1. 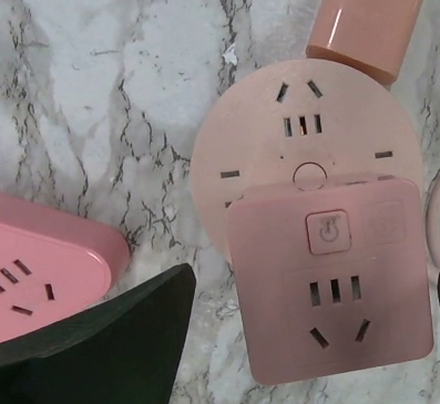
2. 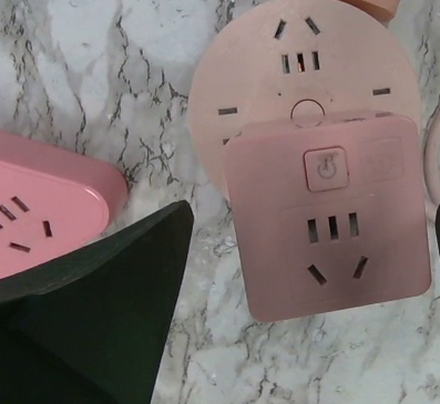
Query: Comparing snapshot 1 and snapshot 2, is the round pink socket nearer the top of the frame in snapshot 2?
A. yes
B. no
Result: A. yes
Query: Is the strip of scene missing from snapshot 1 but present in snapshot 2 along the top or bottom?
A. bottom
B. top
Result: A. bottom
